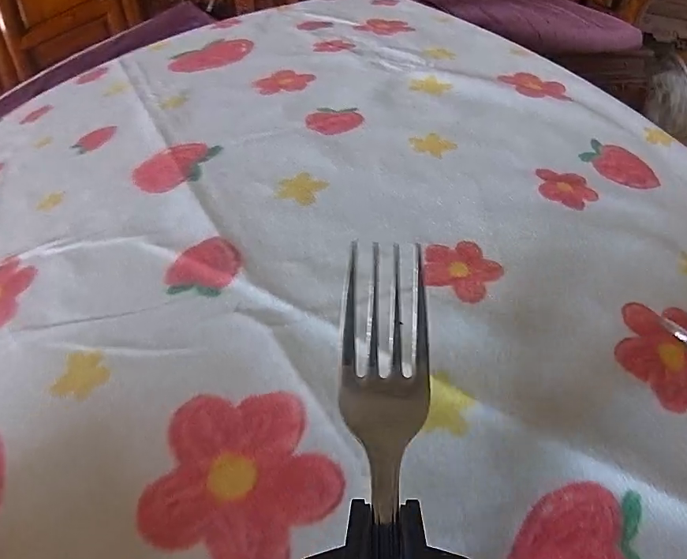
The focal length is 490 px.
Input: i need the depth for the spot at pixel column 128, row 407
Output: 0.167 m
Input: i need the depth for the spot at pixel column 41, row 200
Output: 0.274 m
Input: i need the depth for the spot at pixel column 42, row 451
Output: 0.156 m
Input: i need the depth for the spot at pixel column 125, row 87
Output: 0.382 m
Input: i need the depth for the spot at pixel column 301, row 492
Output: 0.142 m
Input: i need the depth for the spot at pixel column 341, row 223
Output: 0.227 m
